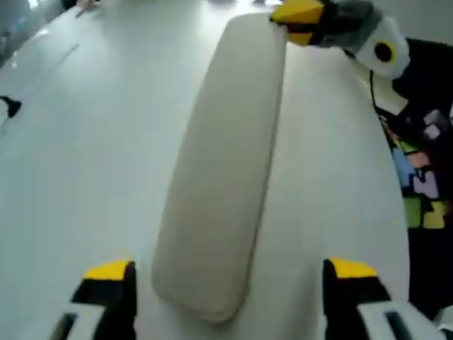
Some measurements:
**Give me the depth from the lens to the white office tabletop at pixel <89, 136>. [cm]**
17.5 cm

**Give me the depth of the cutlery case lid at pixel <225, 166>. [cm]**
10.7 cm

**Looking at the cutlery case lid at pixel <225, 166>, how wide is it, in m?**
0.052 m

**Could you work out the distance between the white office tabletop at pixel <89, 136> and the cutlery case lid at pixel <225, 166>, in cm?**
16.5 cm

